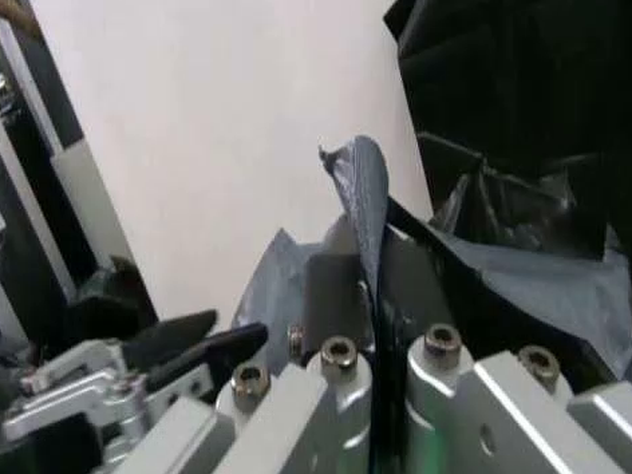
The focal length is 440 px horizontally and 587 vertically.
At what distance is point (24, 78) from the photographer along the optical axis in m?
1.274

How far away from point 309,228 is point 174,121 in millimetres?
234

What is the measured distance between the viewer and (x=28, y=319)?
107.9 cm

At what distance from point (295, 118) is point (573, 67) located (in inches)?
11.67

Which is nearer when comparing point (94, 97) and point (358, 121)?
point (358, 121)

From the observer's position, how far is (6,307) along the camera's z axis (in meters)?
1.042

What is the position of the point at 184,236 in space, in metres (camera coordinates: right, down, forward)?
(-0.218, -0.001, 0.720)

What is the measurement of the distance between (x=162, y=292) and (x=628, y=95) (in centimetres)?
73.4

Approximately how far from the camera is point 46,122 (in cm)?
130.4

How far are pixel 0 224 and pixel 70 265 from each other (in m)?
0.201

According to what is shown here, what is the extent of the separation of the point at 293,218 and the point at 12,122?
117.8 cm

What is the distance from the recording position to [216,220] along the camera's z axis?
66.6 cm

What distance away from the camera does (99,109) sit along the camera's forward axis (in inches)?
27.83

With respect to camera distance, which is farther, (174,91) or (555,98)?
(174,91)

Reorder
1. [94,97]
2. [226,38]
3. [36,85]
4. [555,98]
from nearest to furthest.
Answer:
1. [555,98]
2. [226,38]
3. [94,97]
4. [36,85]

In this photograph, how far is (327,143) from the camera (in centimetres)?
53.0

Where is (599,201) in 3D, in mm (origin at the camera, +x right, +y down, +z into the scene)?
(269, -25, 412)

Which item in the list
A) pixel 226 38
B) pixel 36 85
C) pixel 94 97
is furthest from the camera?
pixel 36 85

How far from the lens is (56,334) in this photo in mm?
1124

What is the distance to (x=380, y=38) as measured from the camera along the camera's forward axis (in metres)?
0.457

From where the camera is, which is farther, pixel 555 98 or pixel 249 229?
pixel 249 229

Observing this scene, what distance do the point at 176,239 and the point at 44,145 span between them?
0.873 m

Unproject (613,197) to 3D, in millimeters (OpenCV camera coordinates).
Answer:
(278, -28, 405)
